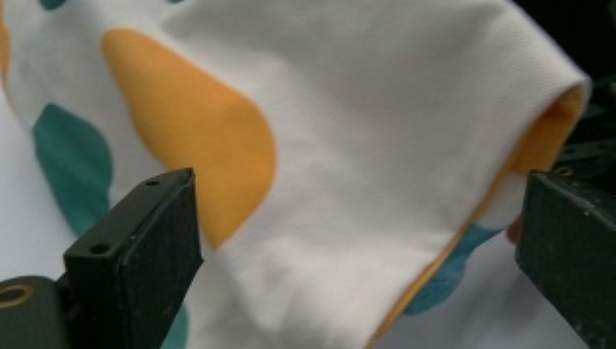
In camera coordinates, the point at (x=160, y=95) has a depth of 176 mm.
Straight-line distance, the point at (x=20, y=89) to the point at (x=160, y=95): 106 mm.
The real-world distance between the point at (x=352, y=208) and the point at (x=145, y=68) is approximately 103 mm.
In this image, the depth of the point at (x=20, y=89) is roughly 229 mm.
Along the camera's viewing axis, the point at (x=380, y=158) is 165 mm out.
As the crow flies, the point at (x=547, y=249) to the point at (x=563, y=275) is 7 mm.
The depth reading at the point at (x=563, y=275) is 86 mm.
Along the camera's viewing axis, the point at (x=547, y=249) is 91 mm out.
